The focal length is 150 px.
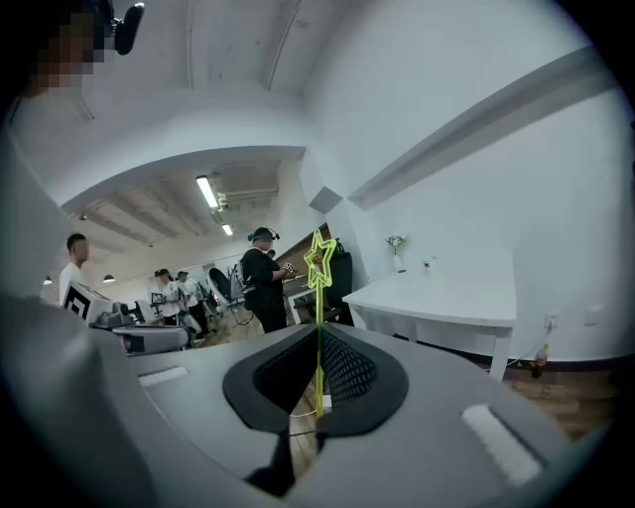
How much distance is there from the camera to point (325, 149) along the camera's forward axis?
1.335 metres

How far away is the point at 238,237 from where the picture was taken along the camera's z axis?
506.1 cm

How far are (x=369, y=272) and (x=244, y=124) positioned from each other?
5.832 feet

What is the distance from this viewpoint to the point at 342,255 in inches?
47.96

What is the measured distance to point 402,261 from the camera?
1.088 meters

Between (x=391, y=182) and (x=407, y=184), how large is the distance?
0.137m

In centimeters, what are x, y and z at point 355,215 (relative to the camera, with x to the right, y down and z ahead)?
(32.5, -29.9, 128.5)

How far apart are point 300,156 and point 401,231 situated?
1.266 metres

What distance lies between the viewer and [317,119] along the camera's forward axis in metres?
1.353

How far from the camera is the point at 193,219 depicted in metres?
3.798

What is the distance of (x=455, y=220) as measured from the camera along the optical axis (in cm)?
69.1

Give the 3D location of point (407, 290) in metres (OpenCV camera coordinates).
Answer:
(0.434, 0.200, 0.661)

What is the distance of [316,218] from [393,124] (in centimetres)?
141.5

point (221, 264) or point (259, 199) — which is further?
point (221, 264)

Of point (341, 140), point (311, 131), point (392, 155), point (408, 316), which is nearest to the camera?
point (408, 316)

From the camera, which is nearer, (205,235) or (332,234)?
(332,234)

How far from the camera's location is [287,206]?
2.963m
